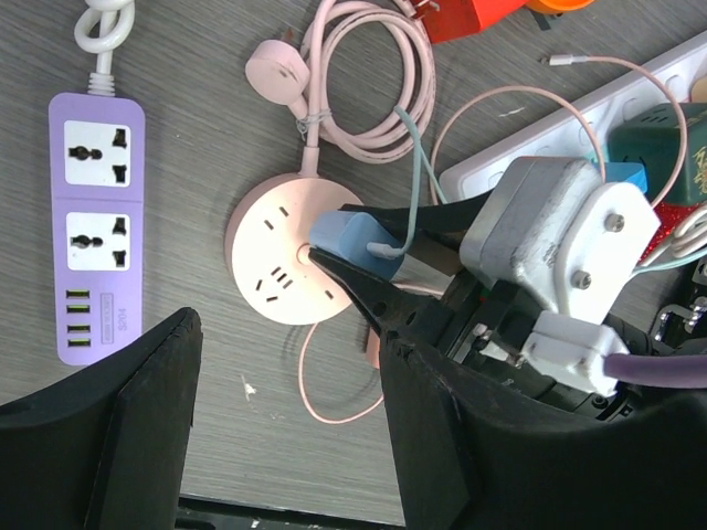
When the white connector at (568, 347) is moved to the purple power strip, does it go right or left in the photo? left
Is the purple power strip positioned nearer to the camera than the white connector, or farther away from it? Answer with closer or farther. farther
